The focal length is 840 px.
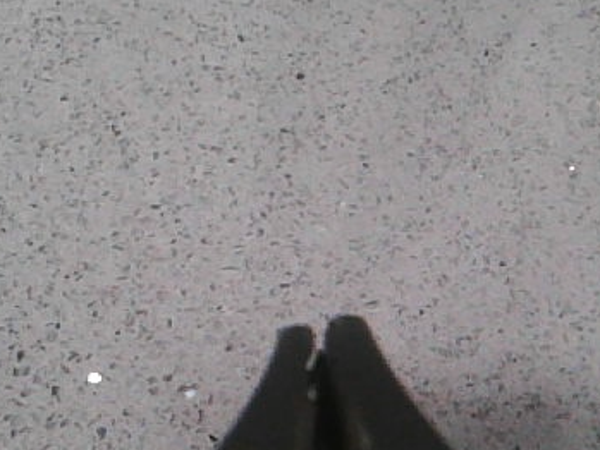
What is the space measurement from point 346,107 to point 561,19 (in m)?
0.10

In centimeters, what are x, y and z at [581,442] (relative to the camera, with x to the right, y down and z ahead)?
(8.4, 6.4, 25.7)

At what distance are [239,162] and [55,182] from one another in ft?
0.20

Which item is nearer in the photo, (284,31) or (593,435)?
(593,435)

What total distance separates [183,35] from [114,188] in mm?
67

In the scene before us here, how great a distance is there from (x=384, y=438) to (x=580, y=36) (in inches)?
10.93

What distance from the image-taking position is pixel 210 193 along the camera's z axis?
0.918 ft

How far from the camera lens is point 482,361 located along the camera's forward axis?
26.5 centimetres

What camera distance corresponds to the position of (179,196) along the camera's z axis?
0.28m

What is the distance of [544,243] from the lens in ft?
0.93

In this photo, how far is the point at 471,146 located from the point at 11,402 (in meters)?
0.17

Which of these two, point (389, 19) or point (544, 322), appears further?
point (389, 19)

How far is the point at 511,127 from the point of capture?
303mm

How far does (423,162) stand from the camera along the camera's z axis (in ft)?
0.96

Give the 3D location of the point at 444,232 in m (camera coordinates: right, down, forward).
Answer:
(0.048, 0.003, 0.282)

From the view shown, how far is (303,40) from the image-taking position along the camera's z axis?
1.019 ft

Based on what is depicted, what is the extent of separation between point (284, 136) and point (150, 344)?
0.08 meters

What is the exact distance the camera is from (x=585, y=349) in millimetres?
270

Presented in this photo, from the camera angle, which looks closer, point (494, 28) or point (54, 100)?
point (54, 100)

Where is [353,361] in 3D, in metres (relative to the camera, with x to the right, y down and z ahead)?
(0.006, 0.016, 0.101)

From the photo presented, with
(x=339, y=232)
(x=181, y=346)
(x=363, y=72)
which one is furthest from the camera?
(x=363, y=72)

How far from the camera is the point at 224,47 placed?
30.6 cm

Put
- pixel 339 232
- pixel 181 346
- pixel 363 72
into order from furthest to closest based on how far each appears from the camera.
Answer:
pixel 363 72 → pixel 339 232 → pixel 181 346
